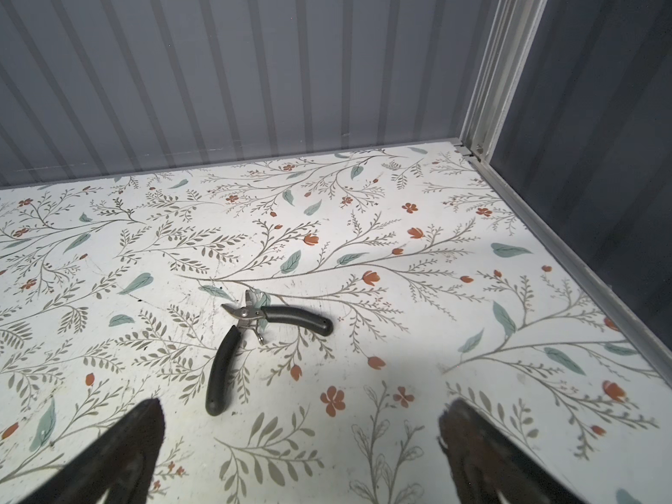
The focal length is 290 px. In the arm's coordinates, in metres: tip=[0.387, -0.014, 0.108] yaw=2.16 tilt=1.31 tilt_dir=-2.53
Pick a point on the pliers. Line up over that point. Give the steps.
Pliers: at (291, 315)
Where the gripper would land: (312, 490)
Error right in the picture ≈ -0.013 m
Error up in the picture ≈ 0.101 m
Picture right, in the arm's axes = (cos(yaw), sin(yaw)) = (cos(2.16), sin(2.16)) = (-0.556, 0.831)
Picture up, in the arm's axes = (-sin(yaw), cos(yaw)) = (-0.831, -0.556)
Move = error right * picture right + error up * picture up = -0.013 * (-0.556, 0.831) + 0.101 * (-0.831, -0.556) = (-0.077, -0.067) m
Goal = tip + move = (0.387, -0.014) + (-0.077, -0.067) = (0.310, -0.081) m
Distance to move = sqrt((-0.077)^2 + (-0.067)^2) = 0.102 m
Lined up to begin with (within 0.02 m)? 0.102 >= 0.02, so no
